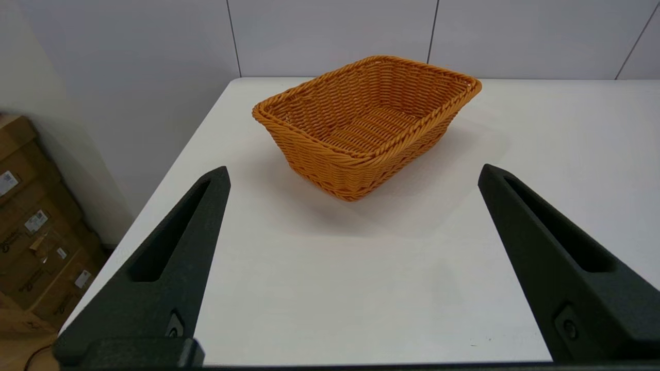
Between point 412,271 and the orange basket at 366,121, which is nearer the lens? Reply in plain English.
Of the orange basket at 366,121 and point 412,271, the shallower in depth is point 412,271.
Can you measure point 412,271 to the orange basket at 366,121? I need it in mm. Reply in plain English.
The real-world distance between point 412,271 and the orange basket at 366,121 is approximately 304 millimetres.
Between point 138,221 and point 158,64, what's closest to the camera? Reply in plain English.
Of point 138,221 and point 158,64, the one in front from the camera's view is point 138,221.
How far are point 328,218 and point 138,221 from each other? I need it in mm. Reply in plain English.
The distance separating point 328,218 and point 138,221 is roughly 219 millimetres.
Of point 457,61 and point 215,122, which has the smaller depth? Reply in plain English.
Depth-wise, of point 457,61 and point 215,122, the nearer is point 215,122.
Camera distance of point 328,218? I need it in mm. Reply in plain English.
Point 328,218 has a depth from the camera of 390 millimetres.
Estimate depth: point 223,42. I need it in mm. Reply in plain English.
The camera sees point 223,42 at a depth of 667 millimetres.
